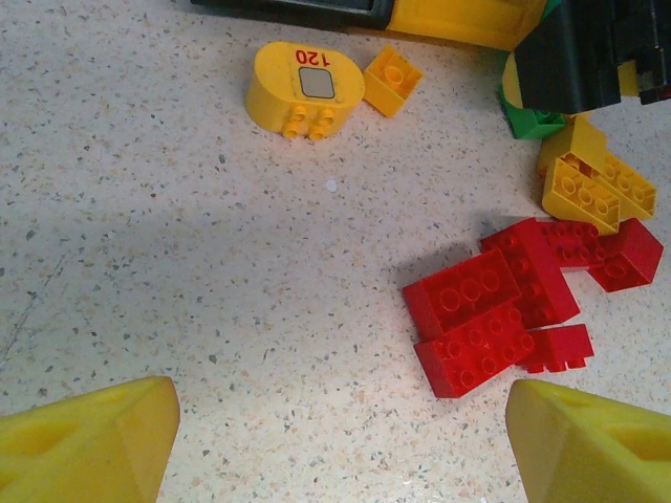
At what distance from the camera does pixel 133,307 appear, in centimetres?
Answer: The depth is 18.4 centimetres.
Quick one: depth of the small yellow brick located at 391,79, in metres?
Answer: Its depth is about 0.266 metres.
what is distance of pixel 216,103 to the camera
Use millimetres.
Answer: It's 231 millimetres away.
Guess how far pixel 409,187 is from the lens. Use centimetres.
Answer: 26.3 centimetres.
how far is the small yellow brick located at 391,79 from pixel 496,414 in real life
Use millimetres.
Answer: Best guess: 217 millimetres.
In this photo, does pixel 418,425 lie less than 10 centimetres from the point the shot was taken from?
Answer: no
